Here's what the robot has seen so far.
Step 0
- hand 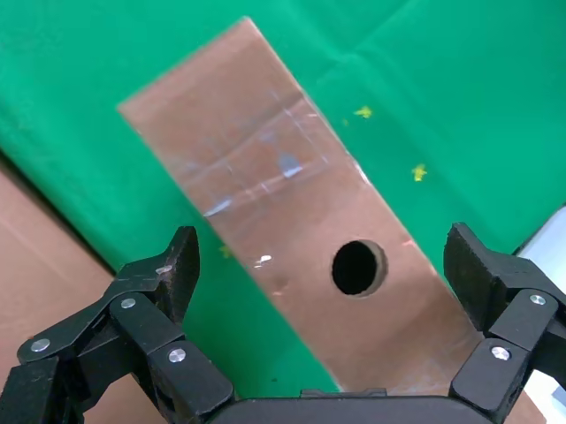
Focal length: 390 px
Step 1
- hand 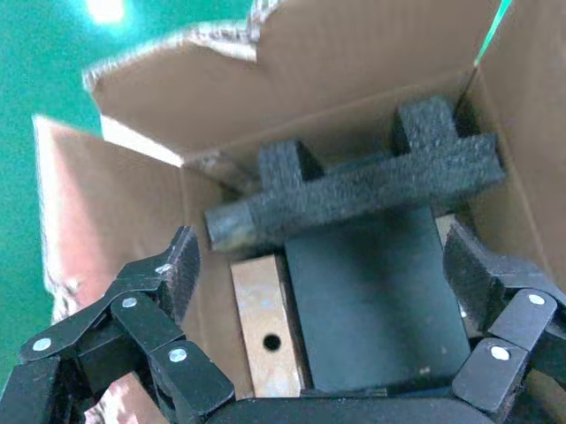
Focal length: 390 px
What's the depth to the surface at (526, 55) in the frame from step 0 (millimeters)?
376

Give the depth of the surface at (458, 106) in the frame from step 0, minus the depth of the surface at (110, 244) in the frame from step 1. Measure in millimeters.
149

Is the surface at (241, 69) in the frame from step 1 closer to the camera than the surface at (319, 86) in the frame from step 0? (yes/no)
Yes

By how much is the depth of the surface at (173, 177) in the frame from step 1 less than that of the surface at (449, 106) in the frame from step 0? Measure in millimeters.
88

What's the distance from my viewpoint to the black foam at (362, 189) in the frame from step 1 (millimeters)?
261

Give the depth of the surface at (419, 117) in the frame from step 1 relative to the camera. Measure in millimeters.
262

